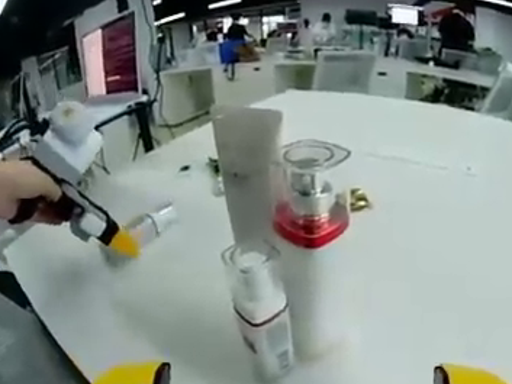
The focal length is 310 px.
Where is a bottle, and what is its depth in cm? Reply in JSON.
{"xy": [260, 299], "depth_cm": 16.8}
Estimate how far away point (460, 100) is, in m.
2.953
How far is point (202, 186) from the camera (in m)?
0.513
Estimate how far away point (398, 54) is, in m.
3.818
